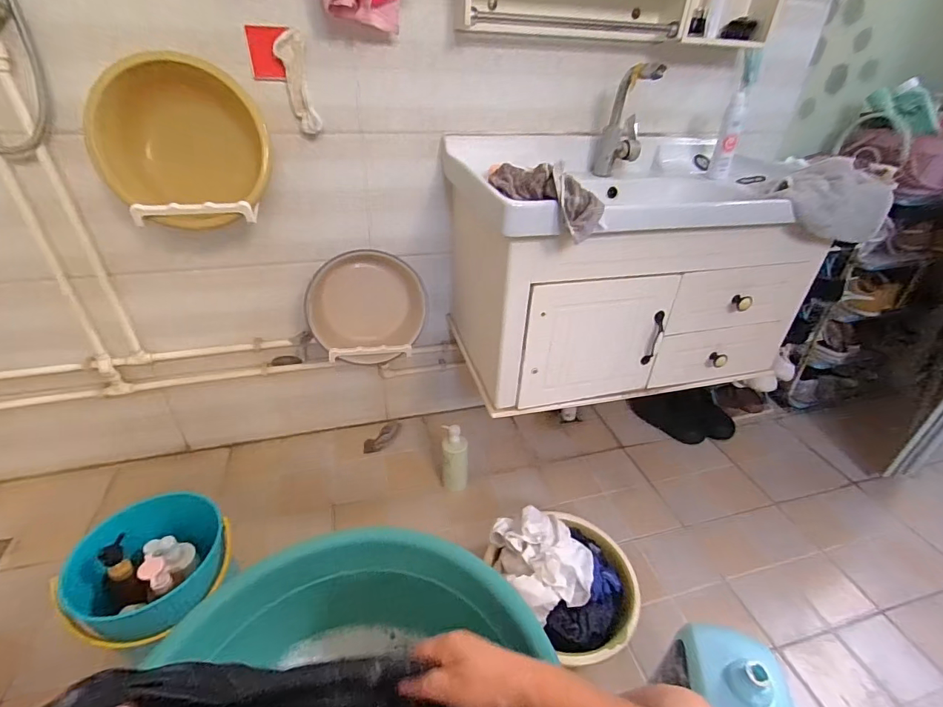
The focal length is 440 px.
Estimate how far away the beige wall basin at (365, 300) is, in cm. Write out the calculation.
Edges: (304, 307), (426, 307)
Actual size ≈ 30.4 cm
Apparent size = 426 - 304 = 122 px
Depth = focal length × actual size / apparent size = 440 × 30.4 / 122 = 109.6 cm
